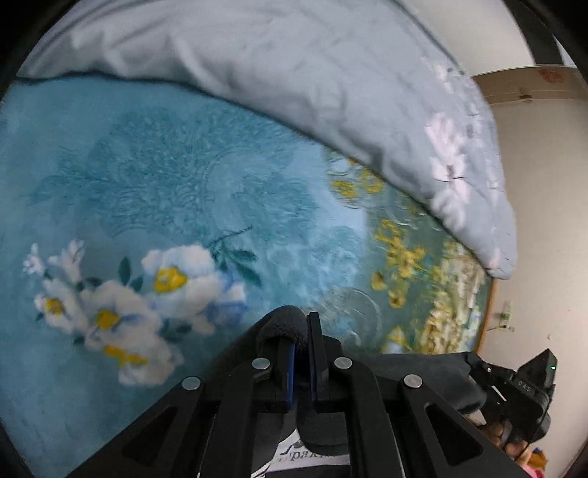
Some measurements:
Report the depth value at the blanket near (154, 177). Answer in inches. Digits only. 6.8
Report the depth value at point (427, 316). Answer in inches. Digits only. 13.5
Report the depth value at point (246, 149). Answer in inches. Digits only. 8.5
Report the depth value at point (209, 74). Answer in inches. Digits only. 6.5
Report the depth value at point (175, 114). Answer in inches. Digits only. 6.9
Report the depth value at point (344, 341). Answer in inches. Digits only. 10.2
